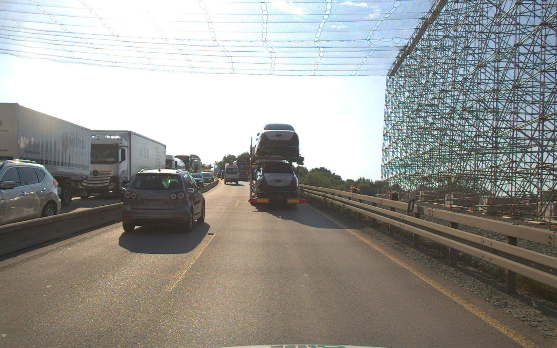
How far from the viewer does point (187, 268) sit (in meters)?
7.58

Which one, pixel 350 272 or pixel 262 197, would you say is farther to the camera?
pixel 262 197

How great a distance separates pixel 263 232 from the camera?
40.8ft

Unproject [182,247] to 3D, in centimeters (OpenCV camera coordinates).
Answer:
(-206, 150, 965)

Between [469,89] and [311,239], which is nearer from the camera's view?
[311,239]

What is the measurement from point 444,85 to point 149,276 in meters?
33.1

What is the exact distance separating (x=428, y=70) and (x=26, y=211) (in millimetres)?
42567

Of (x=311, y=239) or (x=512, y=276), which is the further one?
(x=311, y=239)

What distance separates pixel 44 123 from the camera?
18.4 metres

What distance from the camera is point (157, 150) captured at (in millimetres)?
39067

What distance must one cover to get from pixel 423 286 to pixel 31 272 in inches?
229

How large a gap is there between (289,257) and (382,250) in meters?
2.11

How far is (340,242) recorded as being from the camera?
10.7 m

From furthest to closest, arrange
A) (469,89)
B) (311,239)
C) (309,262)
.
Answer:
(469,89)
(311,239)
(309,262)

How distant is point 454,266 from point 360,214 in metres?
8.18

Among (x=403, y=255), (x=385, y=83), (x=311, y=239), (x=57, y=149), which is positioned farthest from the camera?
(x=385, y=83)

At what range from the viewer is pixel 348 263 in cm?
819

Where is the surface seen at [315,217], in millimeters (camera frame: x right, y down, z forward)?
(1186, 1614, 17203)

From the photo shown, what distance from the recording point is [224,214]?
17622 mm

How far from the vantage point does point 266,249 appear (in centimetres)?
962

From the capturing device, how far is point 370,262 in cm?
823

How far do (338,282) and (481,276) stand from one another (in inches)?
90.9

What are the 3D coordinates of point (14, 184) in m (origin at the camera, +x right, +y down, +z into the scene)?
(-5.57, 0.25, 9.73)
